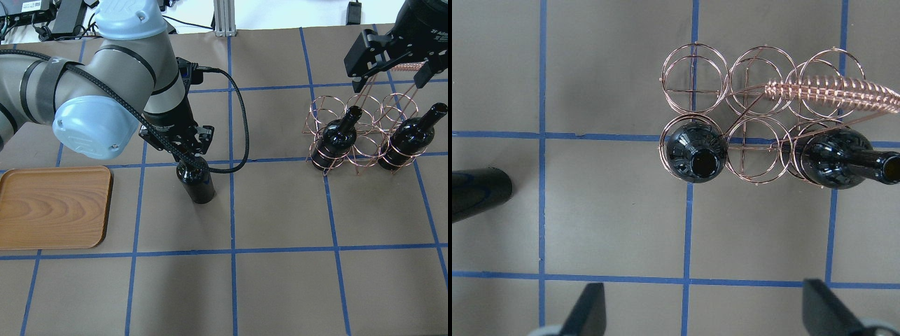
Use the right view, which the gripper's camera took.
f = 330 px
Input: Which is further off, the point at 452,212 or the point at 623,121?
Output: Depth comparison of the point at 452,212 and the point at 623,121: the farther is the point at 623,121.
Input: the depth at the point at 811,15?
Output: The range from the camera to the point at 811,15 is 0.516 m.
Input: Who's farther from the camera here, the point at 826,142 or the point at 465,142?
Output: Measured from the camera, the farther of the point at 826,142 and the point at 465,142 is the point at 465,142.
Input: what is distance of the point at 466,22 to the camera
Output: The z-distance from the camera to the point at 466,22 is 0.520 m.
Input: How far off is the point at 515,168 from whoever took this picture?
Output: The point at 515,168 is at a depth of 0.539 m.
